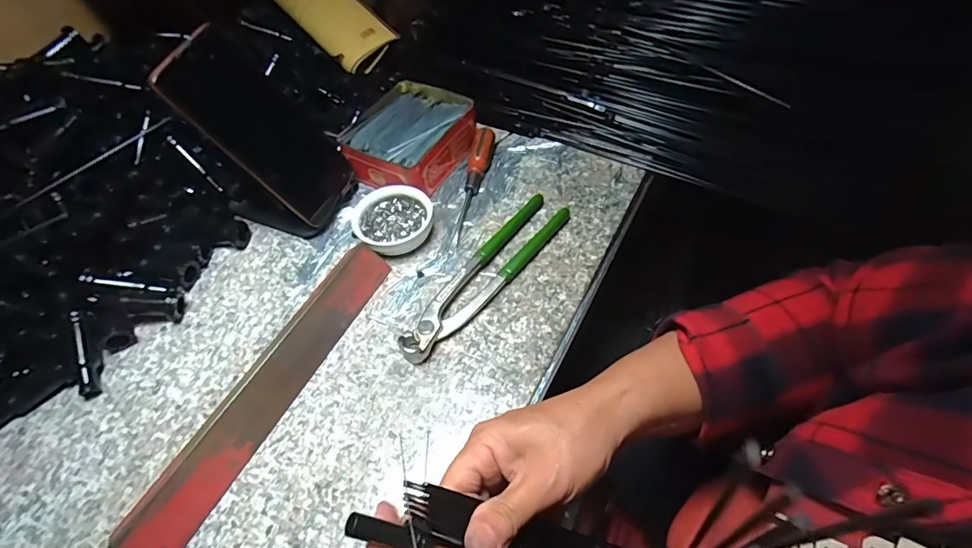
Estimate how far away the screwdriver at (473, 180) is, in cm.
46.1
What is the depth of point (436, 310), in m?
0.391
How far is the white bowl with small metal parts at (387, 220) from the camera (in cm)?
43.5
